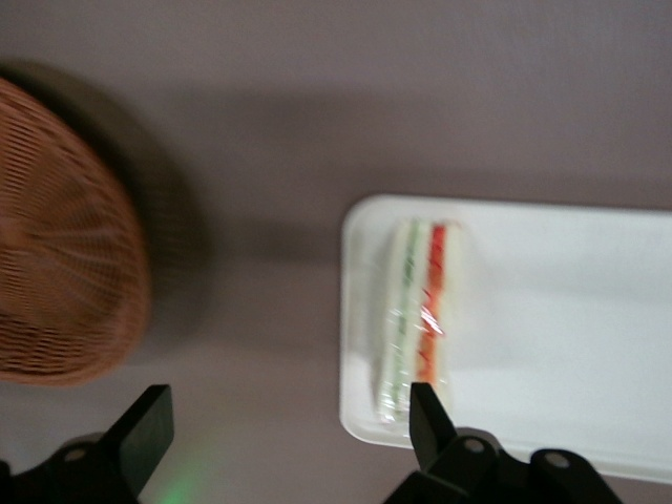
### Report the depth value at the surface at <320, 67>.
Around 284 millimetres

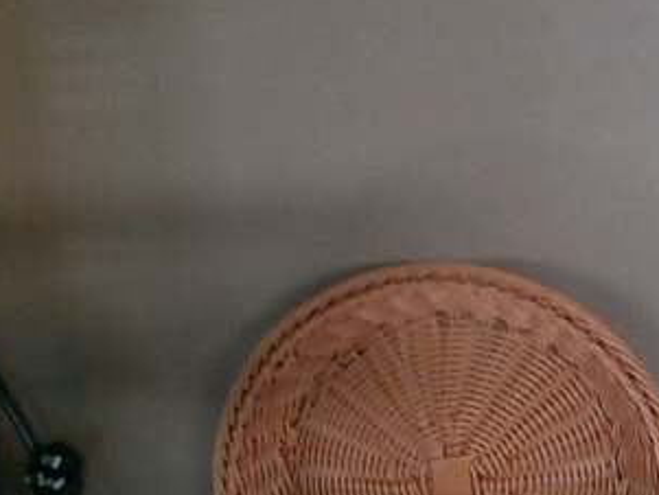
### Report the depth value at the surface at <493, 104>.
Around 518 millimetres

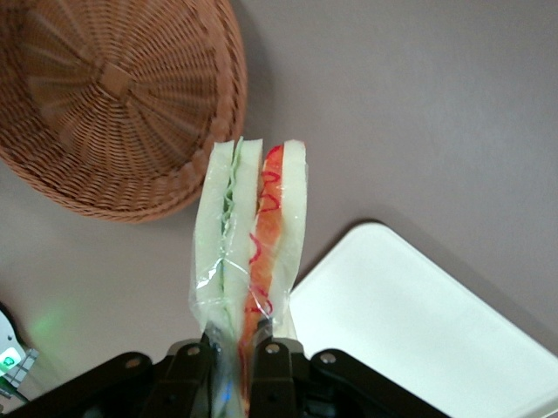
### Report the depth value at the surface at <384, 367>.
Around 466 millimetres

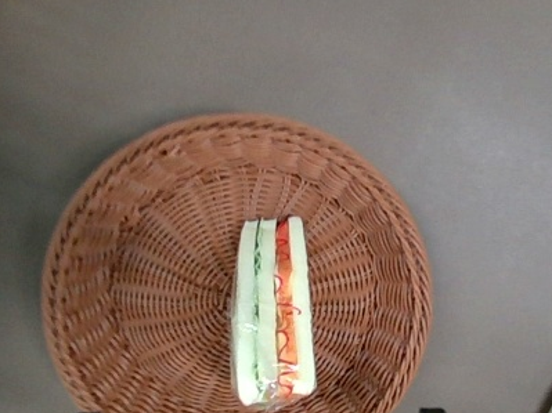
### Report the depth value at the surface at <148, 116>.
Around 447 millimetres

